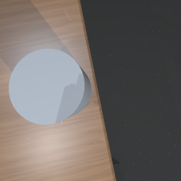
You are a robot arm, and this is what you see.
Input: How far does the TCP still need to travel forward to reach the level of the cylinder located at 48,87 (mm)? A rough figure will do.
Output: 89
Input: Identify whether the cylinder located at 48,87 is left or right of the gripper in the image.
Output: left
